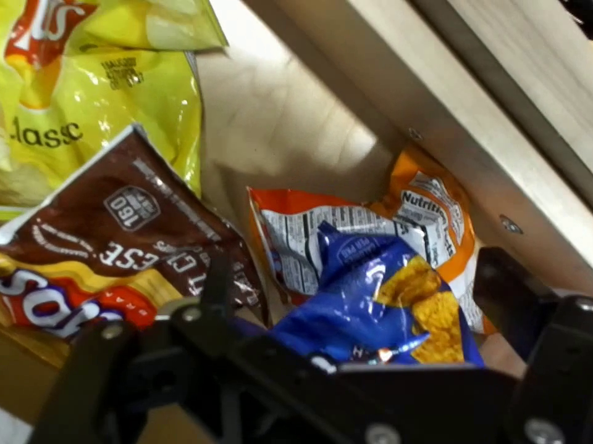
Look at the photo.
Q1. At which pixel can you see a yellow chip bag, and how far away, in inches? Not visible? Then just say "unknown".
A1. column 118, row 111, 7.2 in

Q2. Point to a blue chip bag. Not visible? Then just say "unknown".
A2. column 328, row 296

